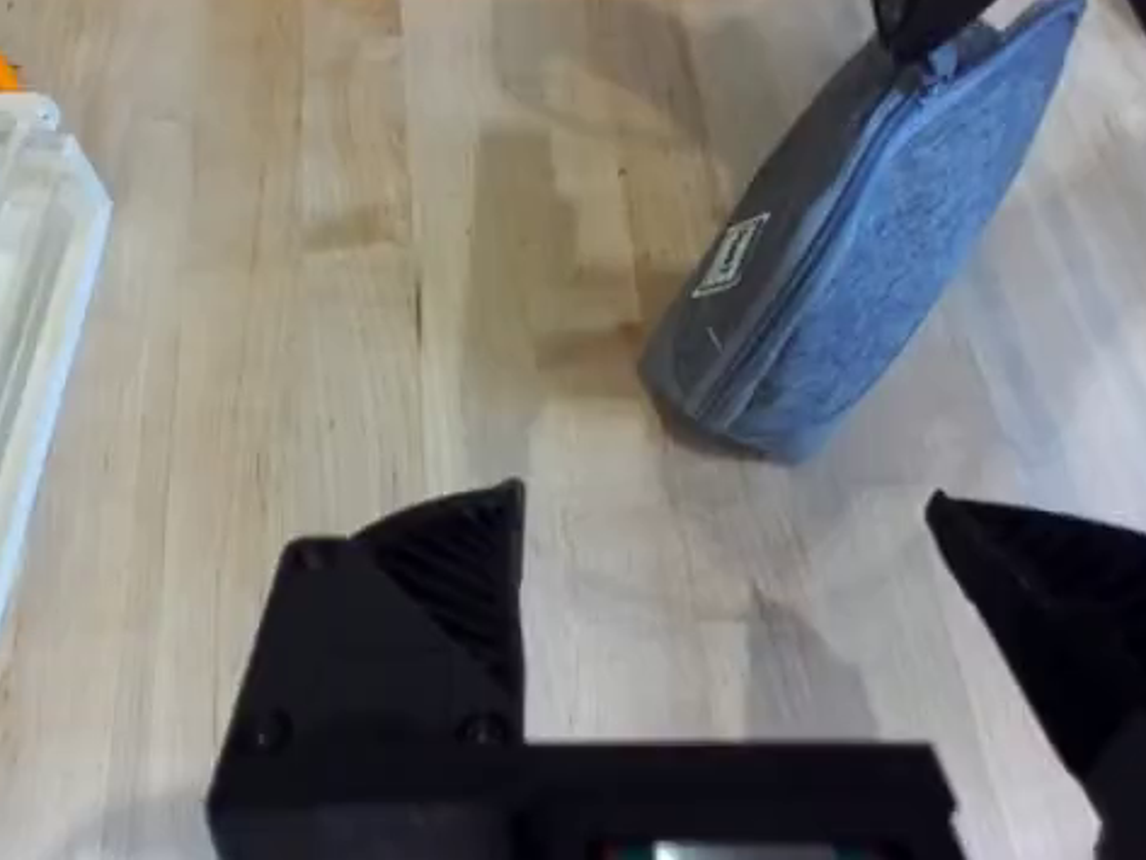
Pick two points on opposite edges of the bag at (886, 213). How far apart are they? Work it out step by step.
Actual size ≈ 7.4 cm
Edges: (780, 144), (961, 262)
Apparent size = √((961 − 780)² + (262 − 144)²) = 216 px
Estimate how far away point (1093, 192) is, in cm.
39.0
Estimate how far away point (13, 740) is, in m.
0.283
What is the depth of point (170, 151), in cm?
36.7
